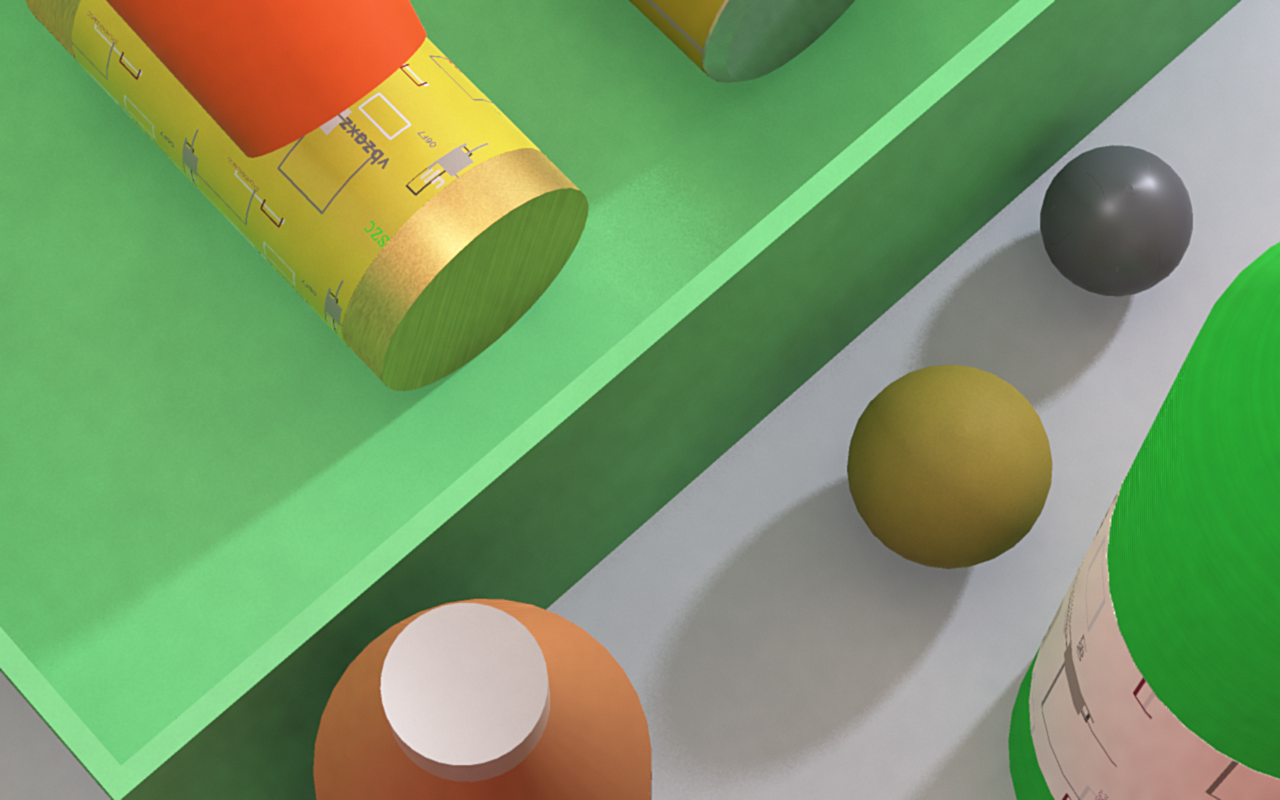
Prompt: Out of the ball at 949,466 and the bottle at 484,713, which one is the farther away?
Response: the ball

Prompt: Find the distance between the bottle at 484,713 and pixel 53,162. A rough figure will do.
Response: 0.31 meters

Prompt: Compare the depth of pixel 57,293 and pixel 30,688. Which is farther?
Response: pixel 57,293

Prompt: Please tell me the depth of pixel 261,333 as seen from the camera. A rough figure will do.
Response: 0.72 meters

